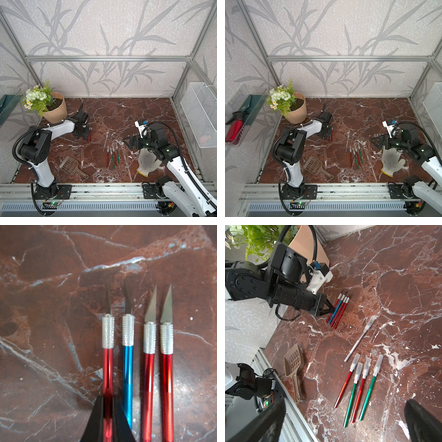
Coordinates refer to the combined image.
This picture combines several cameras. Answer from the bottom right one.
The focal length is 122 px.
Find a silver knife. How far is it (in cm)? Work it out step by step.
Location: (359, 339)
Edge pixels: (344, 361), (375, 315)
Span in pixels = √((375 - 344)² + (361 - 315)²) = 55 px
Actual span ≈ 14.8 cm
Distance = focal length · actual span / span in pixels = 122 · 14.8 / 55 = 32.8 cm
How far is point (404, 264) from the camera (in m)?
0.36
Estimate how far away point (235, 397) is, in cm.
65.9
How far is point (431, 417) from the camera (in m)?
0.07
